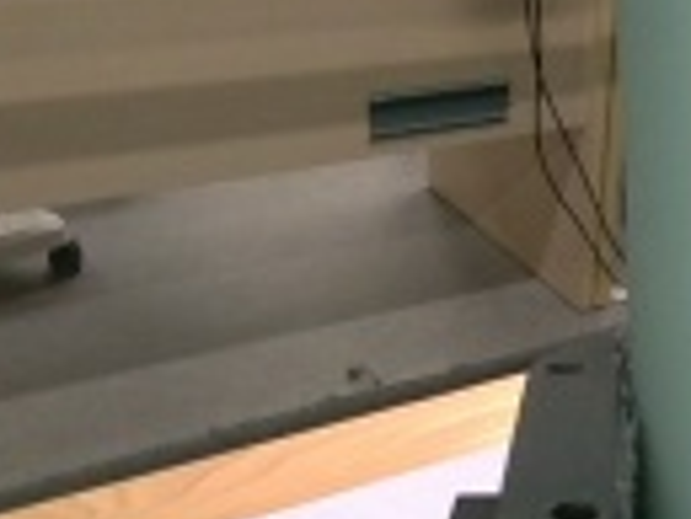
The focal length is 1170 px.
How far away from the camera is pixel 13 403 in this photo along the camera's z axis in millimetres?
1756

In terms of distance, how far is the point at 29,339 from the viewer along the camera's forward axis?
1.912 meters

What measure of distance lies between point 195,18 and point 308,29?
140 millimetres

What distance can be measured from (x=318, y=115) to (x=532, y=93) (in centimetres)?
32.1

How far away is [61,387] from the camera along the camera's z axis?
178.7 centimetres

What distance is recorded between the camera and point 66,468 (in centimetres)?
161.4

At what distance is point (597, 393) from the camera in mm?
94

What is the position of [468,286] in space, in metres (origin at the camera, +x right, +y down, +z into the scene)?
(0.213, 0.045, 2.016)

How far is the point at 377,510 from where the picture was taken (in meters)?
0.503

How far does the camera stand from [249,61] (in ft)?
5.137

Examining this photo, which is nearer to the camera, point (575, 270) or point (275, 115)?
point (275, 115)

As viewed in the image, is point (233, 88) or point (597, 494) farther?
point (233, 88)

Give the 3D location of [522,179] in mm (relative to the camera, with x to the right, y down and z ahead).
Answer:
(303, -139, 2005)

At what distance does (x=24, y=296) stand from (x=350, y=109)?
703mm

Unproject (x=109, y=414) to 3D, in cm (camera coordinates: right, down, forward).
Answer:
(-31.6, 21.9, 172.6)

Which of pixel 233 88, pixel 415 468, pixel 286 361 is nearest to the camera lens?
pixel 415 468

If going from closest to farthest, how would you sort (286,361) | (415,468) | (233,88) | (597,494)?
(597,494)
(415,468)
(233,88)
(286,361)

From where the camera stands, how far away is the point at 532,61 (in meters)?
1.693

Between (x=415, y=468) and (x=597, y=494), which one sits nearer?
(x=597, y=494)

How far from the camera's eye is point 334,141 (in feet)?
5.399

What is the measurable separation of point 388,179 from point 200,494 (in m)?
1.908

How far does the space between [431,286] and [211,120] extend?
579 millimetres

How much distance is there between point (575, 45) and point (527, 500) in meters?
1.682
